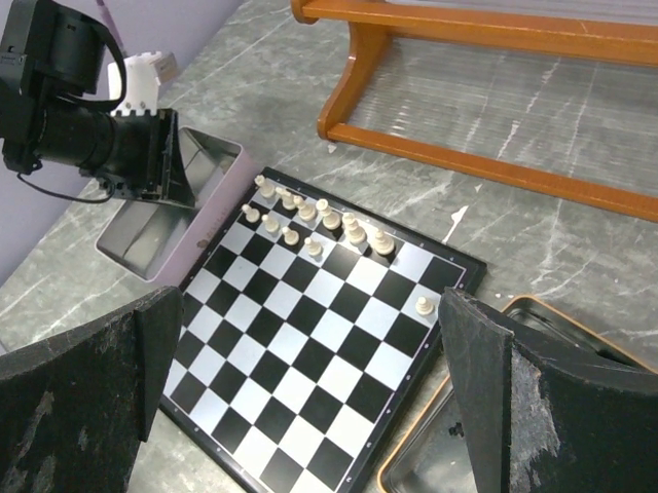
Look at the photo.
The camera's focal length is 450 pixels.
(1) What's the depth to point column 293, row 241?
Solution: 18.8 in from the camera.
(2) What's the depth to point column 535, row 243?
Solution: 16.5 in from the camera.
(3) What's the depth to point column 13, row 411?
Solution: 2.7 in from the camera.
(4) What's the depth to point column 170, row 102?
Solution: 26.7 in from the camera.
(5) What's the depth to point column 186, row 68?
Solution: 27.6 in from the camera.
